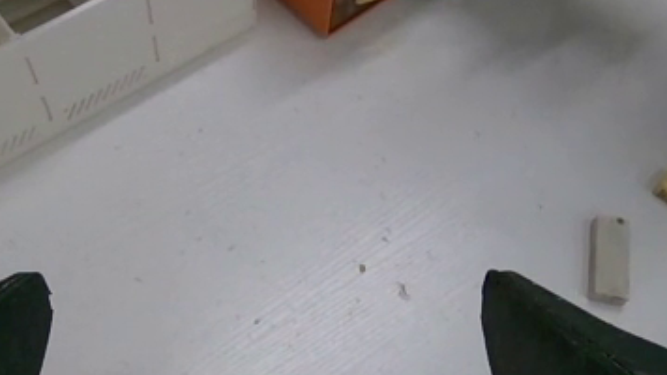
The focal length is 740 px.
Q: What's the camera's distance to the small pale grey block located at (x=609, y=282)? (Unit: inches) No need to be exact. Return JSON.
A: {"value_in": 17}
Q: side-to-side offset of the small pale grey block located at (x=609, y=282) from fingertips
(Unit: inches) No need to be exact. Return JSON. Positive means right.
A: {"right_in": 8}
